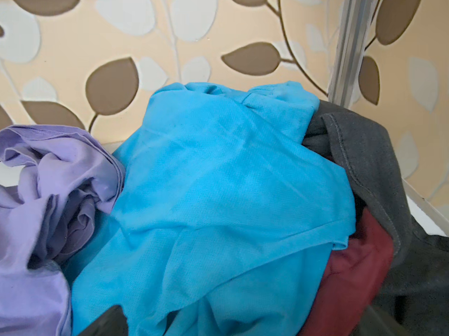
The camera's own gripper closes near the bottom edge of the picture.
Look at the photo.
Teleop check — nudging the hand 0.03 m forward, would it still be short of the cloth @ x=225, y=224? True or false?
true
